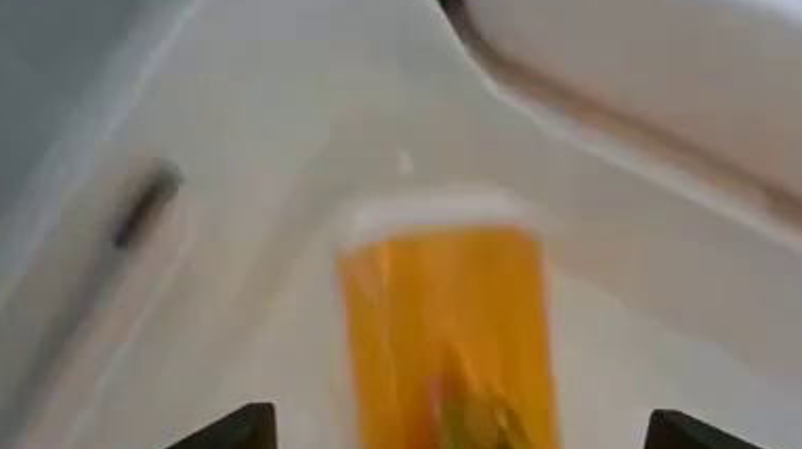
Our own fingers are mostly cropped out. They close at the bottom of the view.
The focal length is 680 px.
**How far ahead of the fingertips is the white bin @ (309, 95), measured along the gripper's pointing direction, in cm? No need to be exact. Format: JSON**
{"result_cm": 9}

**In the picture from the camera on the wrist, what's the up/down difference between the white bin @ (309, 95) and the gripper's direction line, in cm? No need to be exact. Format: JSON Count down as positive.**
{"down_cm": -5}

**Is the white bin @ (309, 95) sitting left or right of the fingertips? Format: JSON**
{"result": "left"}

